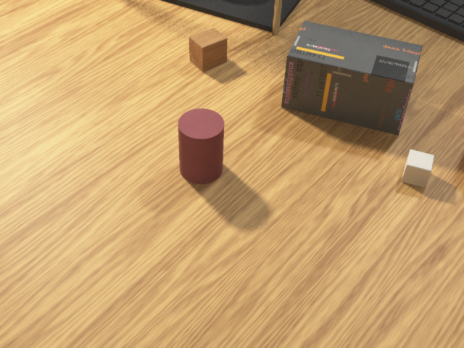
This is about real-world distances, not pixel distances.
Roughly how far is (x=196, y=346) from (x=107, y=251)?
0.121 m

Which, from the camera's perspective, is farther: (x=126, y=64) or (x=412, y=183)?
(x=126, y=64)

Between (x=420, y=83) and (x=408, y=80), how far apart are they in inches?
4.72

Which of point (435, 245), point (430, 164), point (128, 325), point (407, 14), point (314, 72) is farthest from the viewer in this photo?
point (407, 14)

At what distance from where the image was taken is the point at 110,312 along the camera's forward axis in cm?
51.1

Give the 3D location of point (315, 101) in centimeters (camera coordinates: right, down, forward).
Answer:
(8.8, -7.7, 67.6)

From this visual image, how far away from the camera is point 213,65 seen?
29.16 inches

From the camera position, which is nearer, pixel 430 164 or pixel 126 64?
pixel 430 164

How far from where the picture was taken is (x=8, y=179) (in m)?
0.609

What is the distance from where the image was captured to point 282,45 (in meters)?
0.780

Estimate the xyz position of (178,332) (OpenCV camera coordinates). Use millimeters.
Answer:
(-42, 125, 501)

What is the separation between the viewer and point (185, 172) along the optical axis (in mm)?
608

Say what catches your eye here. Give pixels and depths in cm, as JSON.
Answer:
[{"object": "box", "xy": [350, 77], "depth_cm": 64.0}, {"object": "block", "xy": [417, 168], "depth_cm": 60.5}]

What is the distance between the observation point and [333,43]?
0.665 meters

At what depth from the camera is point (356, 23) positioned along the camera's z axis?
819 millimetres

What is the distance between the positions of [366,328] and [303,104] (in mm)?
266

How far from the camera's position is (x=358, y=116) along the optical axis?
0.670 metres

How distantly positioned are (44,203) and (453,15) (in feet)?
1.817
